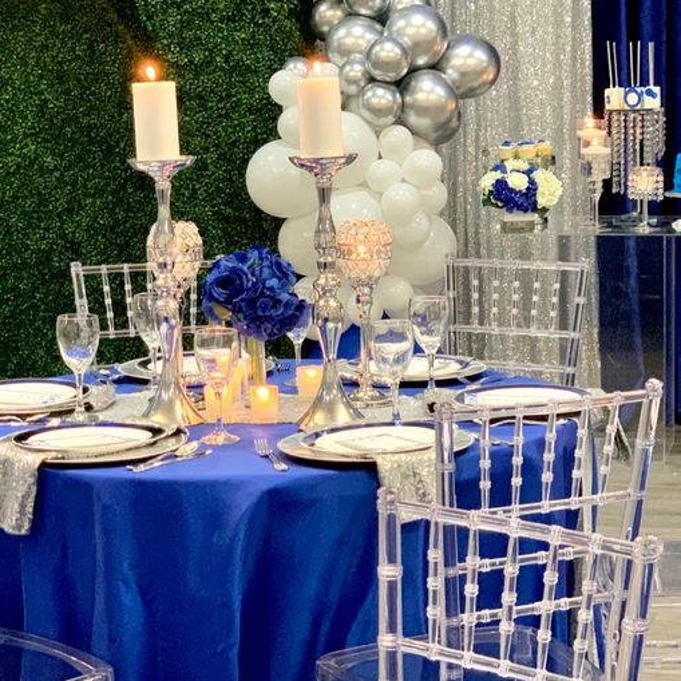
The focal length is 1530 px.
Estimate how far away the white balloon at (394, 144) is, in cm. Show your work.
Opposite edges: (398, 124), (398, 165)
Actual size: about 15.8 cm
Size in the image = 165 - 124 = 41 px
Depth = focal length * actual size / size in the image = 1530 * 15.8 / 41 = 589.6 cm
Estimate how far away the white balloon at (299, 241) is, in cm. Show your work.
Opposite edges: (304, 215), (305, 276)
Actual size: about 24.3 cm
Size in the image = sqrt((305 - 304)^2 + (276 - 215)^2) = 61 px
Depth = focal length * actual size / size in the image = 1530 * 24.3 / 61 = 609.5 cm
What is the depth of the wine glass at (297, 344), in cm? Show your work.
Opposite edges: (306, 301), (285, 385)
Actual size: about 18.9 cm
Size in the image = sqrt((306 - 285)^2 + (385 - 301)^2) = 87 px
Depth = focal length * actual size / size in the image = 1530 * 18.9 / 87 = 332.4 cm
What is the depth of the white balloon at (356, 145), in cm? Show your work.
Opposite edges: (349, 111), (341, 190)
Actual size: about 30.9 cm
Size in the image = sqrt((349 - 341)^2 + (190 - 111)^2) = 79 px
Depth = focal length * actual size / size in the image = 1530 * 30.9 / 79 = 598.4 cm
